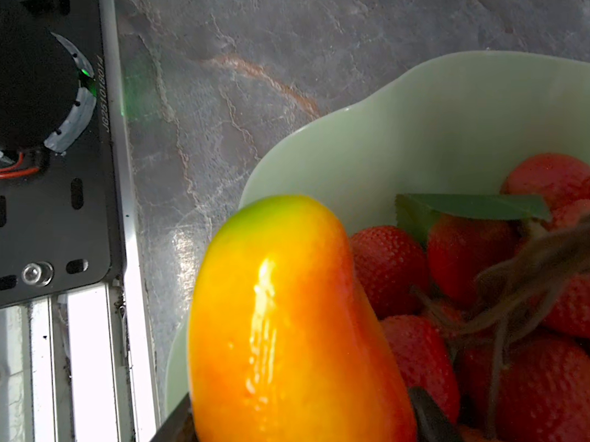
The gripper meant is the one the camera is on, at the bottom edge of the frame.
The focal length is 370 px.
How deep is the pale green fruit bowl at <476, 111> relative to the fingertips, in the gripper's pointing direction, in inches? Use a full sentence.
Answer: Along the tool axis, the pale green fruit bowl at <476, 111> sits beyond the tool tip by 3.3 in.
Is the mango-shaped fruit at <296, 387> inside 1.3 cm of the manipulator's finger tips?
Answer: nope
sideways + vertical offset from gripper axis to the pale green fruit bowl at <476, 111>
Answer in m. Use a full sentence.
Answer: To line the gripper up with the pale green fruit bowl at <476, 111> in its own frame, it should move 0.068 m right and 0.052 m up.
